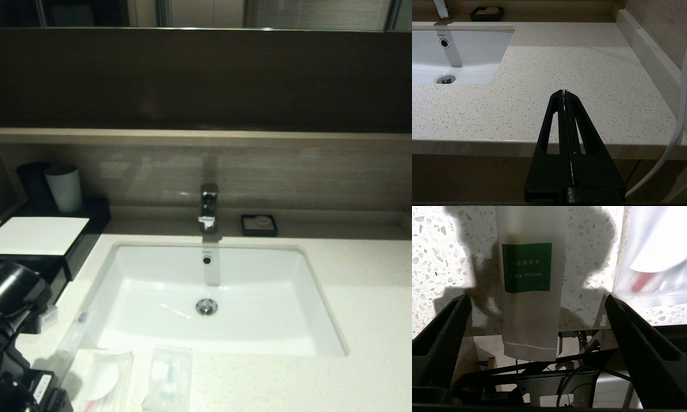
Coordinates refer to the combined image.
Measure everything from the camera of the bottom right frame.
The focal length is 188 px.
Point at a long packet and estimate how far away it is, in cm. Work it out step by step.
Location: (528, 292)
Opposite edges: (500, 283), (561, 283)
Size in the image = 561 - 500 = 61 px
True size: about 3.8 cm
Depth = focal length * true size / size in the image = 188 * 3.8 / 61 = 11.7 cm
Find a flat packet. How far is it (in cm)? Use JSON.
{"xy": [663, 254], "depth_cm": 10.9}
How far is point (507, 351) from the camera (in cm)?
14.3
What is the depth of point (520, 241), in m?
0.101
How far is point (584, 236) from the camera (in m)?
0.109
